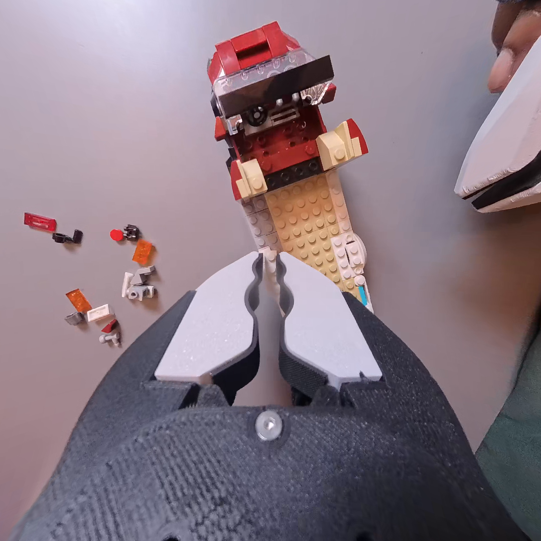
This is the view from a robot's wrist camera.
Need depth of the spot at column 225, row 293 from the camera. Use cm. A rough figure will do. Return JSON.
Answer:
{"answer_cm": 9}
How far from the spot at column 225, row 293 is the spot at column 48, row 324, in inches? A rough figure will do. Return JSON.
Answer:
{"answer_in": 7}
